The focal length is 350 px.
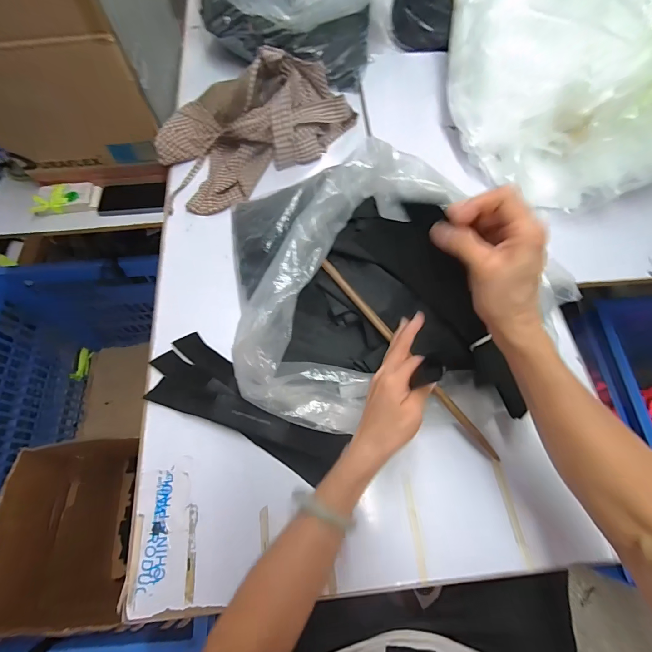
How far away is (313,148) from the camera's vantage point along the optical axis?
646 millimetres

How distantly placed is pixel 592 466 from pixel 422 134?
679mm

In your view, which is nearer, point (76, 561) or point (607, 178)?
point (607, 178)

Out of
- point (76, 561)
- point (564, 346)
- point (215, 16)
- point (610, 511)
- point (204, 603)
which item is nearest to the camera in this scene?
point (610, 511)

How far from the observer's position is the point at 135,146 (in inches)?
26.20

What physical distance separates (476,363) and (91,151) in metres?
0.777

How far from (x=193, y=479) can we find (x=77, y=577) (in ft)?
2.317

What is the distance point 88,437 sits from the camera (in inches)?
44.90

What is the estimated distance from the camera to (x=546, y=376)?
0.953ft

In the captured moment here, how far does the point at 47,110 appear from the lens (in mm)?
589

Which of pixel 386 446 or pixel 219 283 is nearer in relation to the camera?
pixel 386 446

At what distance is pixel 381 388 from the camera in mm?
346

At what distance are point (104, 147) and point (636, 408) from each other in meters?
1.200

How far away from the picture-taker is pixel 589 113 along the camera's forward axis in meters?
0.487

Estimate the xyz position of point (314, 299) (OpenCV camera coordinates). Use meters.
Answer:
(-0.017, -0.038, 0.502)

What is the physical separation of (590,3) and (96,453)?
1360mm

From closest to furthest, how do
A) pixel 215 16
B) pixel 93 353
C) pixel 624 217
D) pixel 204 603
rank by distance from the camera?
pixel 204 603
pixel 624 217
pixel 215 16
pixel 93 353

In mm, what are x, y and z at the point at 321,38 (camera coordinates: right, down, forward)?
(-10, -585, 700)

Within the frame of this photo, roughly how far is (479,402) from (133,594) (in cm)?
46.6

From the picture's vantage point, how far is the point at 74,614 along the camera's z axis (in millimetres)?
763

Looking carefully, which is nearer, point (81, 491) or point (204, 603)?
point (204, 603)

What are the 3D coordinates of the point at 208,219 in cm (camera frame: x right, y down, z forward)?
(-20.7, -18.7, 60.1)

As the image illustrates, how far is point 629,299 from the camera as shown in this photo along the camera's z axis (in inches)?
48.90
